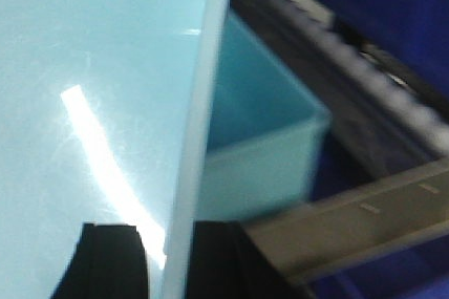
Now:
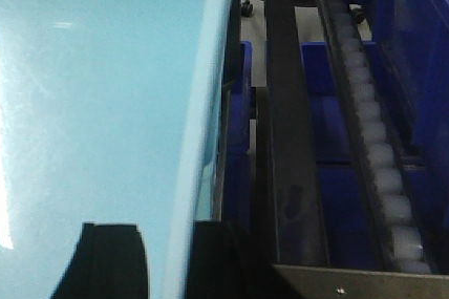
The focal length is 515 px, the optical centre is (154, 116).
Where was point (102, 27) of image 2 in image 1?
[101, 28]
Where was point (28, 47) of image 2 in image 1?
[28, 48]
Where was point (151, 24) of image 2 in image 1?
[151, 25]
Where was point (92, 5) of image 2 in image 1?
[92, 6]
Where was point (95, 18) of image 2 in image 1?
[95, 18]
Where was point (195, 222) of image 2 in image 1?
on the gripper
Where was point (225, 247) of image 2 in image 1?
on the gripper
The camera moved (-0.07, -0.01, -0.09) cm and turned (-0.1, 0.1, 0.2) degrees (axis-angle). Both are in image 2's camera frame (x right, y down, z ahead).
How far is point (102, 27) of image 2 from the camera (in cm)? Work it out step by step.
Same point in image 1: (101, 28)
Lens distortion: small
Without the rotation = (101, 28) rotated by (0.1, -0.1, -0.2) degrees = (100, 27)
Parallax in x = 100 - 102 = -2 px, too small to triangulate
Estimated depth ≈ 21.5 cm
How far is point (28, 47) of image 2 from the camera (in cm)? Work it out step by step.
Same point in image 1: (28, 48)
Lens distortion: small
Without the rotation = (28, 48) rotated by (0.1, -0.1, -0.2) degrees = (27, 47)
Parallax in x = 27 - 28 = -1 px, too small to triangulate
Estimated depth ≈ 21.3 cm
